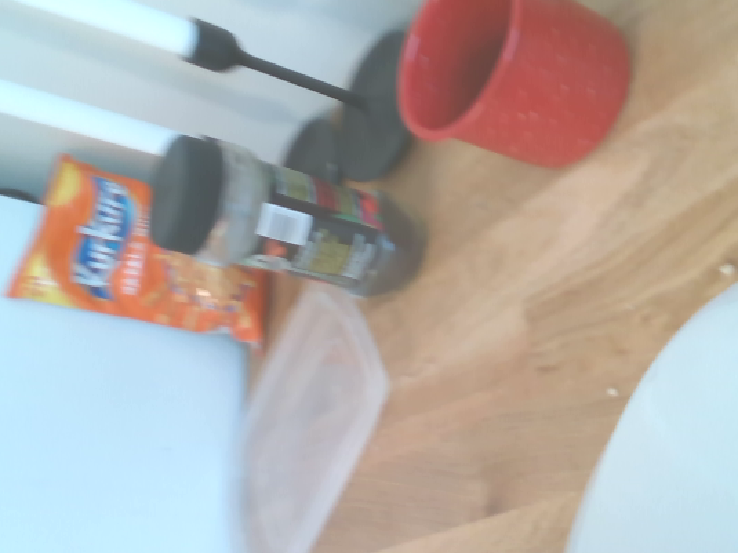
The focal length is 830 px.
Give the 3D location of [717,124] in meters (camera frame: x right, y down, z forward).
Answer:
(0.144, -0.063, 0.351)

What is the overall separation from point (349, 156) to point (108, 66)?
204 mm

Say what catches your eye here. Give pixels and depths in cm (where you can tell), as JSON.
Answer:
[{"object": "spice jar", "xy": [279, 218], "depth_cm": 45.8}, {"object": "red cup", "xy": [520, 57], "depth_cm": 35.4}, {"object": "clear lid", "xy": [308, 428]}, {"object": "orange snack bag", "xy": [126, 270], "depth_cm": 67.1}]

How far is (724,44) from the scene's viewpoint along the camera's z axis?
35.5 cm

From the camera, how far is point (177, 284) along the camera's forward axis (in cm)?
67.7

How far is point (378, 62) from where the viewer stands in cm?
60.4

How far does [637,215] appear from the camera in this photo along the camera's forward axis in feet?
1.23

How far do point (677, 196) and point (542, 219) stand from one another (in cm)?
8.0

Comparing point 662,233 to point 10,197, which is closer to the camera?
point 662,233

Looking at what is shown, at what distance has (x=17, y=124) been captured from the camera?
688 millimetres

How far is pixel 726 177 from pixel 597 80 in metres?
0.08

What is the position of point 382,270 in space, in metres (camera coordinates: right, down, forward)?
(0.008, -0.003, 0.503)

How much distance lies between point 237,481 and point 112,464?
0.317 ft

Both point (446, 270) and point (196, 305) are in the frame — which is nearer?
point (446, 270)

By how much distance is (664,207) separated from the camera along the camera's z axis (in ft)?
1.20

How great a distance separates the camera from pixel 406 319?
0.51 meters

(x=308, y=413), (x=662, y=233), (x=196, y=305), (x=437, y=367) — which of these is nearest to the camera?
(x=662, y=233)

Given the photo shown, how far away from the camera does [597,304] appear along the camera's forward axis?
386 millimetres
